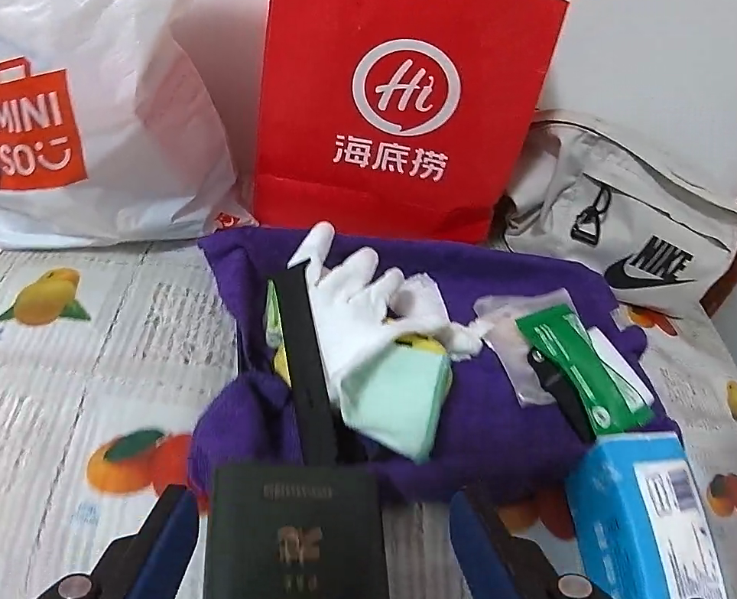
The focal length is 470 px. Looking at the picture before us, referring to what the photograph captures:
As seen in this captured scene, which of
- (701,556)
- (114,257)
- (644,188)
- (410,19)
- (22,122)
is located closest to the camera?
(701,556)

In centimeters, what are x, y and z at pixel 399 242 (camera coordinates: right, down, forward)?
(2.6, -4.8, 39.7)

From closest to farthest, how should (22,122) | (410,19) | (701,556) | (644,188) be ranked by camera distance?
1. (701,556)
2. (22,122)
3. (410,19)
4. (644,188)

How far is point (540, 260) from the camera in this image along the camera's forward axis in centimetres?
43.8

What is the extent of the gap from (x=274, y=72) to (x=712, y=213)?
1.646 ft

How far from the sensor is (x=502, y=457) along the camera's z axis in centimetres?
26.0

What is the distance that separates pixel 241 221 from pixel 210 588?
33.1 cm

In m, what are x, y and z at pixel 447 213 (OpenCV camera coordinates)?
(0.074, -0.082, 0.431)

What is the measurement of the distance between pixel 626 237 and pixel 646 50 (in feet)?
0.82

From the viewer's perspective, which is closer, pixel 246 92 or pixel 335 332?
pixel 335 332

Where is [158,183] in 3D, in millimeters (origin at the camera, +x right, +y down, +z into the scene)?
(-156, -94, 327)

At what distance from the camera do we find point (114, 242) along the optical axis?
35.0cm

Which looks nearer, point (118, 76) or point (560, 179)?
point (118, 76)

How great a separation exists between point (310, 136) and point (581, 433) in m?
0.31

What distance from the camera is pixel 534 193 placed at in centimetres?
45.0

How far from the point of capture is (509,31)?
12.55 inches

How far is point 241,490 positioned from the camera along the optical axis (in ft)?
0.61

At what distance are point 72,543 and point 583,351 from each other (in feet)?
1.21

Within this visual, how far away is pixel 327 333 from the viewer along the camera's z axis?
0.27m

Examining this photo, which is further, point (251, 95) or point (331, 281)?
point (251, 95)

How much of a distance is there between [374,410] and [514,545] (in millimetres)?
181

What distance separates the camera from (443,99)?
0.36m

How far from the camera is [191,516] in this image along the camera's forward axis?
97 mm
